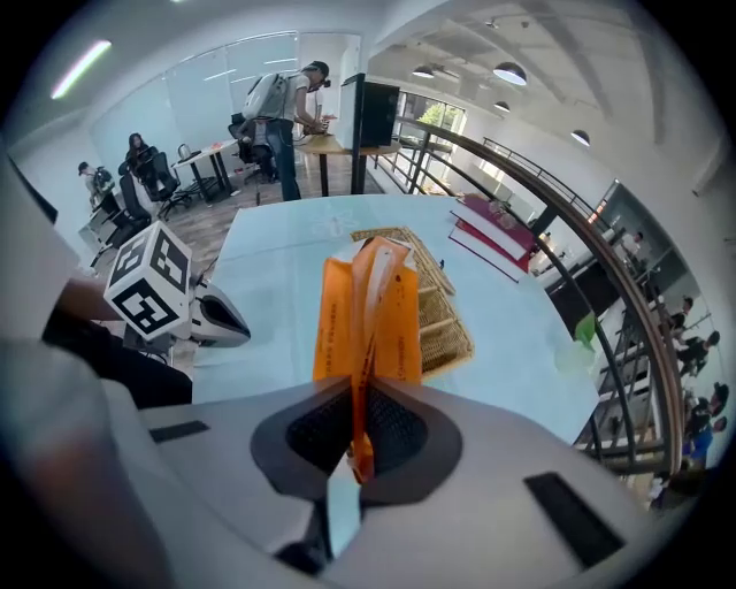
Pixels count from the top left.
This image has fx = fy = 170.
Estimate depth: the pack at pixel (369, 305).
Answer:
approximately 10.9 cm
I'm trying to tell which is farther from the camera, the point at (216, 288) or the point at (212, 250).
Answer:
the point at (212, 250)
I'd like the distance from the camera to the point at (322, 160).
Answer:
approximately 141.5 cm
